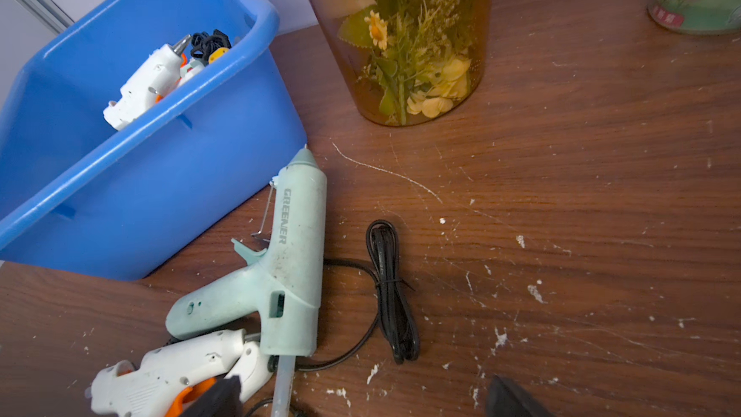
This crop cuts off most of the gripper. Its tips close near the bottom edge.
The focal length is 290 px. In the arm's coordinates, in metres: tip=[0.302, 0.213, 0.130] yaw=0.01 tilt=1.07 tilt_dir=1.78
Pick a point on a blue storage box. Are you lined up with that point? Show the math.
Blue storage box: pixel (82, 198)
Where the gripper would land if lowered straight down: (421, 415)
Error right in the picture ≈ -0.227 m
Error up in the picture ≈ 0.131 m
Picture right, in the arm's axes = (cos(yaw), sin(yaw)) = (cos(0.01), sin(0.01)) = (1.000, 0.010)
Picture up, in the arm's axes = (-sin(yaw), cos(yaw)) = (-0.010, 1.000)
Move = error right × picture right + error up × picture up = -0.227 × (1.000, 0.010) + 0.131 × (-0.010, 1.000) = (-0.228, 0.129) m
Target = tip + move = (0.302, 0.213) + (-0.228, 0.129) = (0.074, 0.342) m
Distance to move = √((-0.228)² + 0.129²) = 0.262 m
Lined up (within 0.02 m)? 0.262 ≥ 0.02, so no
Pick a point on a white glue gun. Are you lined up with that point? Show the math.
White glue gun: pixel (153, 81)
Where the gripper would land if lowered straight down: (421, 415)
Error right in the picture ≈ -0.238 m
Error up in the picture ≈ 0.289 m
Picture right, in the arm's axes = (cos(yaw), sin(yaw)) = (cos(0.01), sin(0.01)) = (1.000, 0.010)
Picture up, in the arm's axes = (-sin(yaw), cos(yaw)) = (-0.010, 1.000)
Move = error right × picture right + error up × picture up = -0.238 × (1.000, 0.010) + 0.289 × (-0.010, 1.000) = (-0.241, 0.287) m
Target = tip + move = (0.302, 0.213) + (-0.241, 0.287) = (0.061, 0.500) m
Distance to move = √((-0.241)² + 0.287²) = 0.375 m
Lined up (within 0.02 m)? 0.375 ≥ 0.02, so no
